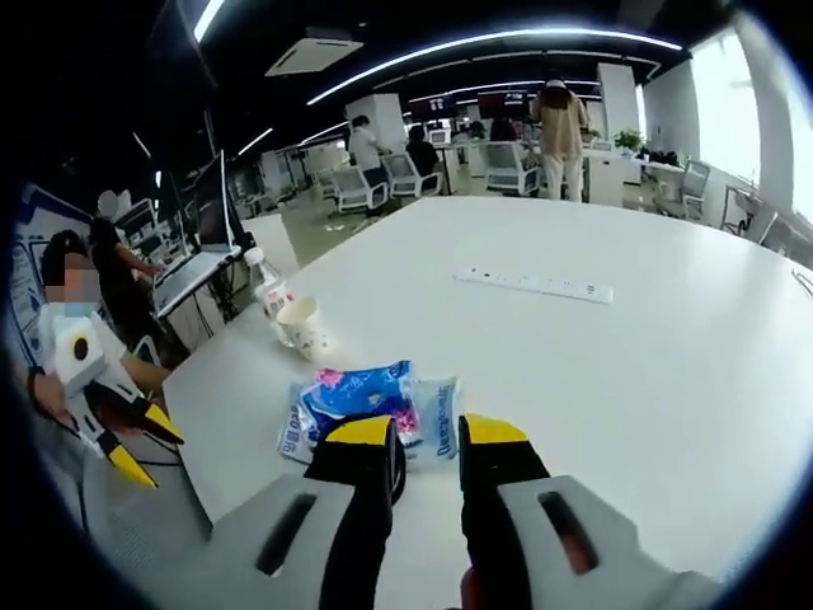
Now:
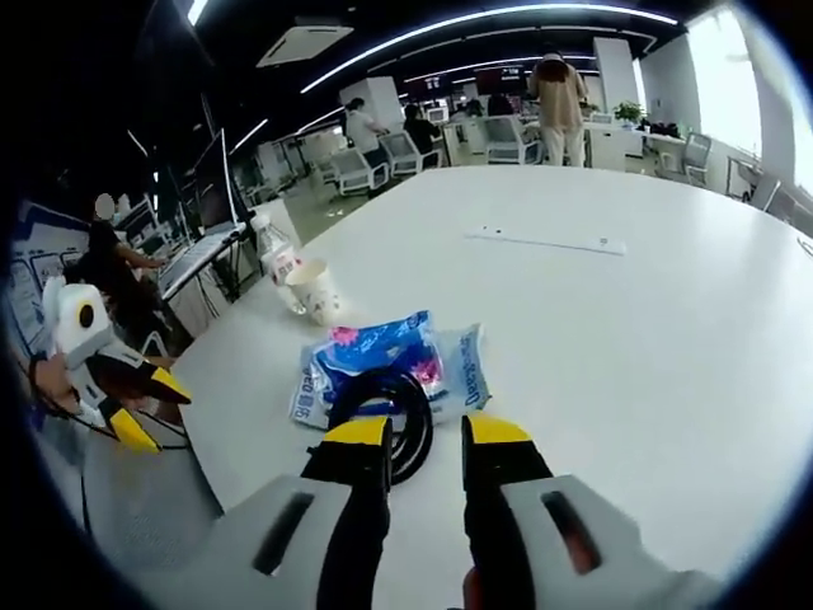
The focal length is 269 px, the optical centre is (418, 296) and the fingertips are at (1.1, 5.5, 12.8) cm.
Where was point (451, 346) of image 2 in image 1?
[429, 396]
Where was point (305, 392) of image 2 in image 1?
[292, 427]
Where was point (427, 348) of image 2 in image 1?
[405, 401]
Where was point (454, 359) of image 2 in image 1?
[430, 409]
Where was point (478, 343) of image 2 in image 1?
[454, 398]
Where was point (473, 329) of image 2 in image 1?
[451, 382]
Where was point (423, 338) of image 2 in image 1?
[402, 391]
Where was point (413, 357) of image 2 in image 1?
[392, 406]
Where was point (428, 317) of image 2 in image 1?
[409, 367]
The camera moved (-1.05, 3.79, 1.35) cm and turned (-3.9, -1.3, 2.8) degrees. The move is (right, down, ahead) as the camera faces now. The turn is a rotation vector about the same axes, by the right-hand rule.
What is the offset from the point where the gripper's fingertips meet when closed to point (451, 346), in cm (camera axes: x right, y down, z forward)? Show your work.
Match in image 1: (429, 396)
Lens distortion: too large to triangulate
Depth by eye ≈ 27.3 cm
Right of the camera = (x - centre x) · depth / focal length = (451 - 418) · 27.3 / 269 = 3.3 cm
Down from the camera = (y - centre y) · depth / focal length = (346 - 296) · 27.3 / 269 = 5.1 cm
From the fingertips = (right, down, depth) - fingertips = (3.3, 5.1, 27.3) - (1.1, 5.5, 12.8) = (2.2, -0.4, 14.5) cm
Is that point where the fingertips would close? no
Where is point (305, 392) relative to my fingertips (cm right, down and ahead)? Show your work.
Match in image 1: (292, 427)
Lens distortion: too large to triangulate
Depth by eye ≈ 26.0 cm
Right of the camera ≈ -12.3 cm
Down from the camera ≈ 10.4 cm
From the fingertips = (right, down, depth) - fingertips = (-12.3, 10.4, 26.0) - (1.1, 5.5, 12.8) = (-13.4, 4.9, 13.2) cm
Is that point where the fingertips would close? no
